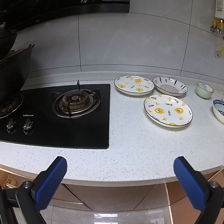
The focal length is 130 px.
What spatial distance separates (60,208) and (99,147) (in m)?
0.882

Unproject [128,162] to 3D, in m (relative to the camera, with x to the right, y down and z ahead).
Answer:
(0.042, 0.129, 0.308)

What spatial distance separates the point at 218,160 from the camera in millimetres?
279

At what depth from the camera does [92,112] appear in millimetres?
465

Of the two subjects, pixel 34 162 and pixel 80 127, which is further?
pixel 80 127

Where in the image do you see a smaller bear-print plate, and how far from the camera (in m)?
[134,85], 0.634 m

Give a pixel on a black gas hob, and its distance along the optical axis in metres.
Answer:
(49, 112), 0.466 metres

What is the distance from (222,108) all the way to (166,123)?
15.09 inches

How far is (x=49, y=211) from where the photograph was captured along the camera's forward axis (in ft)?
2.374

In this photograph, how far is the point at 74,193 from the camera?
0.387 metres

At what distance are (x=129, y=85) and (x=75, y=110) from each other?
303mm

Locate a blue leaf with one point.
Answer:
(204, 90)

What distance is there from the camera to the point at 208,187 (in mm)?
54

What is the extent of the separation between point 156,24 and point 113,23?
21.3cm

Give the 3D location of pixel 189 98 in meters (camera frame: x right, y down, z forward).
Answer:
(0.394, -0.076, 0.566)

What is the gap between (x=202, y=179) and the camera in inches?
2.47

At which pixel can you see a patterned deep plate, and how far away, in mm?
[170, 86], 646 mm

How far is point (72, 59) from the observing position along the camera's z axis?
2.063ft

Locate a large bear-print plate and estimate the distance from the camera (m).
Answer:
[168,110], 0.467 m

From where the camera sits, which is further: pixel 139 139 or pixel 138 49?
pixel 138 49

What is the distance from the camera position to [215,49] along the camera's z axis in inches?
20.88
